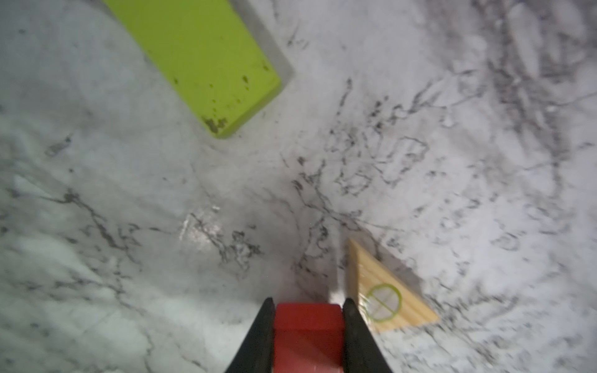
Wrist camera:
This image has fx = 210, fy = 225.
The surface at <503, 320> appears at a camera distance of 0.123 meters.
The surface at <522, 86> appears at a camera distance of 0.096 meters.
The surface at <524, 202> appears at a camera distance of 0.109 meters.
